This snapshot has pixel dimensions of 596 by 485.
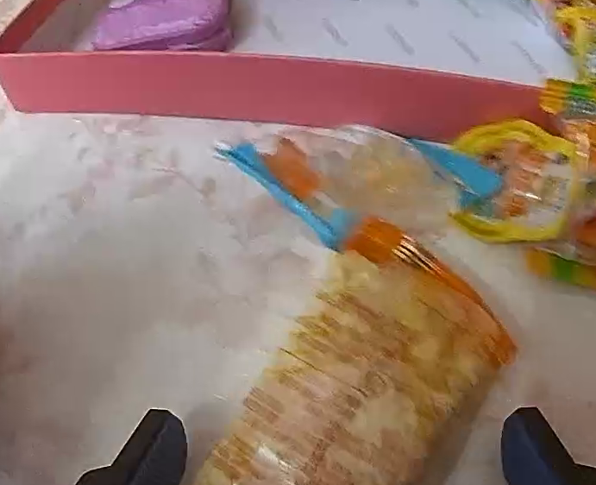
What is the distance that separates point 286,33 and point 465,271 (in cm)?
12.9

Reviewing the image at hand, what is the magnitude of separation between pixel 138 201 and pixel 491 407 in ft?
0.409

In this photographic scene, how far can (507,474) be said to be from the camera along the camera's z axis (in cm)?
10.2

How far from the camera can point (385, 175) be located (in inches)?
5.49

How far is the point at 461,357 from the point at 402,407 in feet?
0.061

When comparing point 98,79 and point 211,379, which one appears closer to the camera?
point 211,379

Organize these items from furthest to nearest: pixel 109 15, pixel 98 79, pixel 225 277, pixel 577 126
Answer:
1. pixel 109 15
2. pixel 98 79
3. pixel 225 277
4. pixel 577 126

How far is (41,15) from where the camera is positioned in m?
0.210

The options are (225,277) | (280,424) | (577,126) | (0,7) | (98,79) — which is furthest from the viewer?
(0,7)

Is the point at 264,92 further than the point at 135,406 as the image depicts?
Yes

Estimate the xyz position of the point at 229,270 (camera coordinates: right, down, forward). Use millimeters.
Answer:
(-20, 8, 152)

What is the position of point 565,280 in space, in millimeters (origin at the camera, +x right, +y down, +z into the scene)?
(74, 10, 133)

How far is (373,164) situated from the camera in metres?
0.140

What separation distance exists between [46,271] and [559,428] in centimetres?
15.9

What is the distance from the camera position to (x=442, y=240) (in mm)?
148

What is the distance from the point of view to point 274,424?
0.103 meters

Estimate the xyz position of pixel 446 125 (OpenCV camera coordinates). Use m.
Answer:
(0.046, -0.037, 0.158)

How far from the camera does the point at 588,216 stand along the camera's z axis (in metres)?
0.125

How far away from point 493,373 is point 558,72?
130 millimetres

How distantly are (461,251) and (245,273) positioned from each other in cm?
6.2

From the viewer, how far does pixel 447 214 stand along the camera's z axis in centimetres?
14.4

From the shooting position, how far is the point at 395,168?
140 millimetres

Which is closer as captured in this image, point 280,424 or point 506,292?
point 280,424
